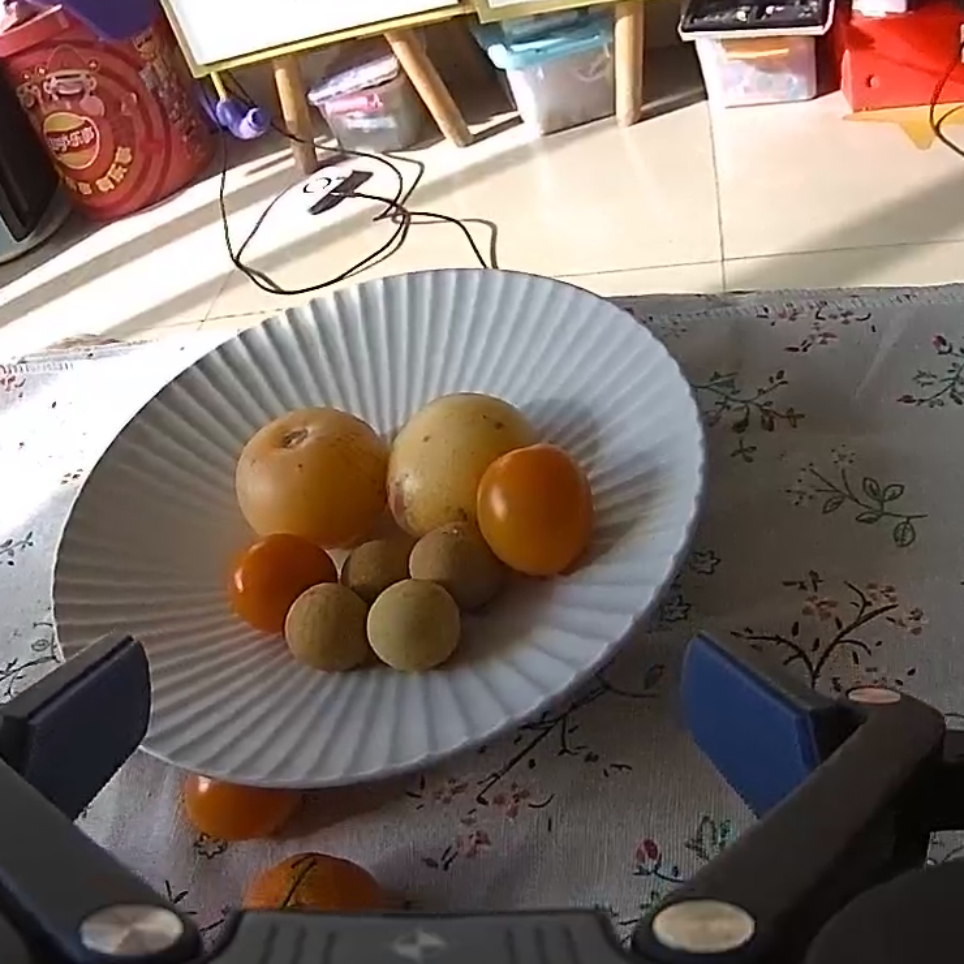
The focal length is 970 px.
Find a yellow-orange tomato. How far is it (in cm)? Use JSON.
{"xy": [536, 491], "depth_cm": 25.9}
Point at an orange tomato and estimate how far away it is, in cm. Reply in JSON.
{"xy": [275, 568], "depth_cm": 27.9}
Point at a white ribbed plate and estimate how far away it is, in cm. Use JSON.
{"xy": [151, 538], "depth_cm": 31.9}
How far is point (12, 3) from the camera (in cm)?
124.9
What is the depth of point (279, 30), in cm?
112.8
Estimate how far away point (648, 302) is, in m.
0.375
